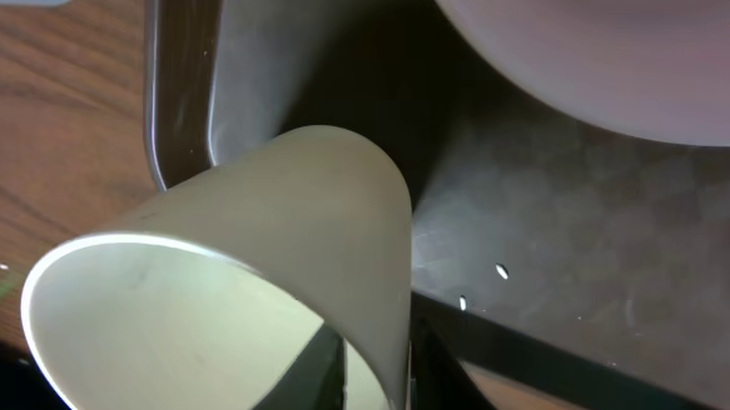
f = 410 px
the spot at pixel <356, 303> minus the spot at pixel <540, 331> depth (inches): -3
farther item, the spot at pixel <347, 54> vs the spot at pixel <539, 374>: spot at pixel <539, 374>
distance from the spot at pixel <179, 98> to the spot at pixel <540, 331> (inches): 6
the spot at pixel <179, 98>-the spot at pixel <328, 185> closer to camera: spot at pixel <328, 185>
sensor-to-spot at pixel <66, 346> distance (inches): 3
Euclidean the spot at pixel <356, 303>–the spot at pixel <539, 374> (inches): 5
